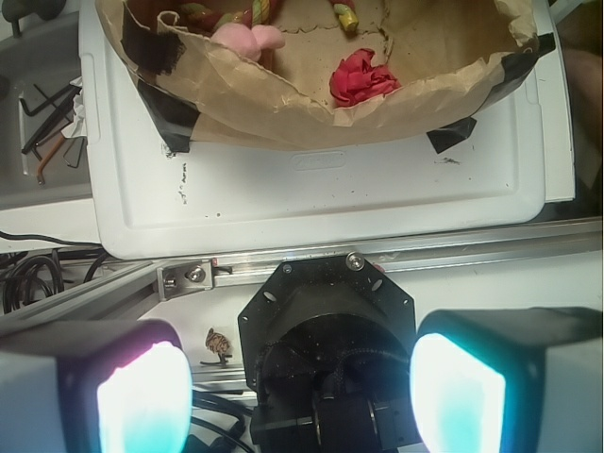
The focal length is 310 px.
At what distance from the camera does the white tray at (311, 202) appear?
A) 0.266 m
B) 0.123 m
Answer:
A) 0.266 m
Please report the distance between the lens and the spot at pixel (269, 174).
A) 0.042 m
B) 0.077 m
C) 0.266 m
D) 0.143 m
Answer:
C) 0.266 m
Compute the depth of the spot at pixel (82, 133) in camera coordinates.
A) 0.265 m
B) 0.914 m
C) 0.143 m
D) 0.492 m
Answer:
A) 0.265 m
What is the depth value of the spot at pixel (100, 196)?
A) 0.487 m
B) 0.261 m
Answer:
B) 0.261 m
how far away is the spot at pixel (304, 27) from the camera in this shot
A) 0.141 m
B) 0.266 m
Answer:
B) 0.266 m
